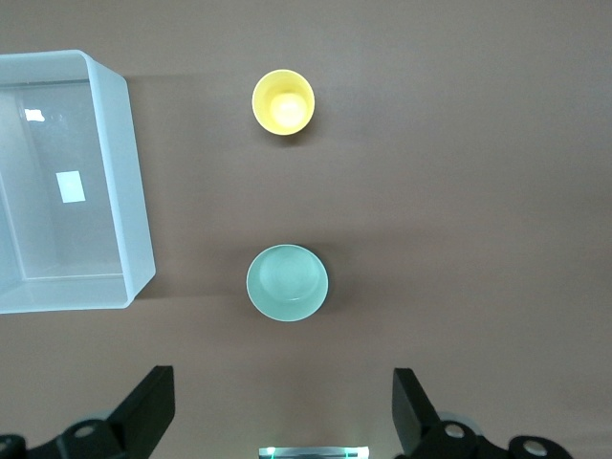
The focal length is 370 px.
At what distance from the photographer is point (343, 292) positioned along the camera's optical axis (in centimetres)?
59.2

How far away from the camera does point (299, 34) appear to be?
50.8 centimetres

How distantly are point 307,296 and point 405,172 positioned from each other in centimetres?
24.2

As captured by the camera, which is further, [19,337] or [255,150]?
[19,337]

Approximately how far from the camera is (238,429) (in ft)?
2.153

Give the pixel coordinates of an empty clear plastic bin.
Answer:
(120,172)

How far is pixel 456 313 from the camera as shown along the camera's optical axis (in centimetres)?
59.6

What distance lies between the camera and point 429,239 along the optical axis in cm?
56.9

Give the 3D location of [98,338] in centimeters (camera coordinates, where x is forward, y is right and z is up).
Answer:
(62.0, -35.4, -17.6)

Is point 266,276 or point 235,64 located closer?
point 235,64

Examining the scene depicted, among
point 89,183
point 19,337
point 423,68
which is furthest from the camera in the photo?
point 19,337

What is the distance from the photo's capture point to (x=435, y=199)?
55.5 centimetres

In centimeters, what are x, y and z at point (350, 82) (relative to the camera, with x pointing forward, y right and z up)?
(52.0, 5.8, 21.3)

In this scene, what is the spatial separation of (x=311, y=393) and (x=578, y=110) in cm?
59.9

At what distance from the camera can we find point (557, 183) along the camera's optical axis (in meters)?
0.545

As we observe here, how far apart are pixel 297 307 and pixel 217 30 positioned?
1.364 ft

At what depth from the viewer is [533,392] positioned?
2.056 ft

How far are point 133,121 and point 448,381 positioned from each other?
650 millimetres
